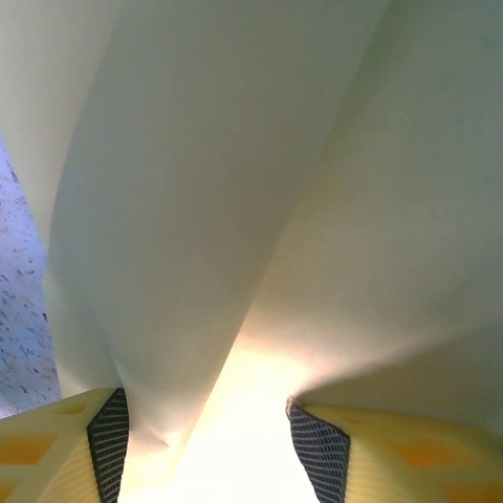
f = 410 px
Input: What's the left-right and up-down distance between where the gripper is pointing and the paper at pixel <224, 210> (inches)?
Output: 0.0in to the right, 1.9in up.
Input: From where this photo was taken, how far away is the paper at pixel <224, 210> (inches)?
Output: About 2.7in.
